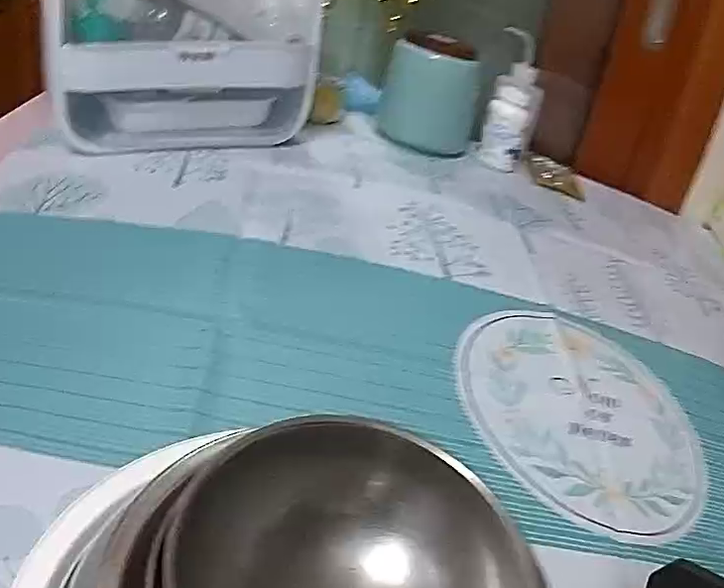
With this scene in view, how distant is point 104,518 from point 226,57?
0.438 meters

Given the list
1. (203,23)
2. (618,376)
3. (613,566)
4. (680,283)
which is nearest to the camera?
(613,566)

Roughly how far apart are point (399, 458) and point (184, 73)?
444 millimetres

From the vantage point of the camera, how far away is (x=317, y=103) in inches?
27.67

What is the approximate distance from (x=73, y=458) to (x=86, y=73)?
1.209 feet

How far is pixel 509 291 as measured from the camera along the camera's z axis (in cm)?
48.8

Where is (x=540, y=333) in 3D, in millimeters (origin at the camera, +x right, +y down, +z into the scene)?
(135, 24, 449)

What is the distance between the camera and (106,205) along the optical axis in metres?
0.460

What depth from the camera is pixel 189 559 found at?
141 millimetres

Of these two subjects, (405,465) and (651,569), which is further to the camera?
(651,569)

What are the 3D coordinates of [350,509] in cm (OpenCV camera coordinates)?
(-0.2, 6.3, 17.4)

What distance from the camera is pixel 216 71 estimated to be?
527mm

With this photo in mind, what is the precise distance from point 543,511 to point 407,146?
49.6 centimetres

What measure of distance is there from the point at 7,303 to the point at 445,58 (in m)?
0.519

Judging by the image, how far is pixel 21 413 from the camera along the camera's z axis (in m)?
0.271

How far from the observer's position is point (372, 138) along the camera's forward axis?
712 millimetres

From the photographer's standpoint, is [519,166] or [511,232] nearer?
[511,232]

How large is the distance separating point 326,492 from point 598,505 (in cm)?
22.0

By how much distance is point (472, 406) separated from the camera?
1.182ft

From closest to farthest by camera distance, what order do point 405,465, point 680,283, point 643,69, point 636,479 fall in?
point 405,465
point 636,479
point 680,283
point 643,69

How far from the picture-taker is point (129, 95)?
0.516 meters

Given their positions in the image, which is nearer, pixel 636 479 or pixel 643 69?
pixel 636 479

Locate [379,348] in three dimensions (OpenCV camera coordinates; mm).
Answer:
(11, 34, 383)
